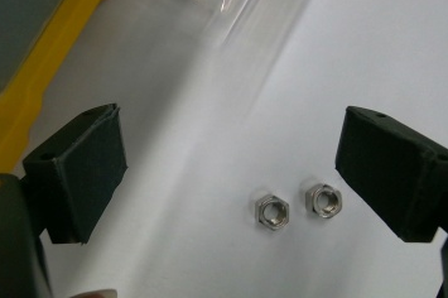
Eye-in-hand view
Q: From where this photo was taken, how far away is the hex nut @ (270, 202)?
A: I'd say 7.2 in.
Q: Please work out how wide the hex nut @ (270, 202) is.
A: About 0.9 in.
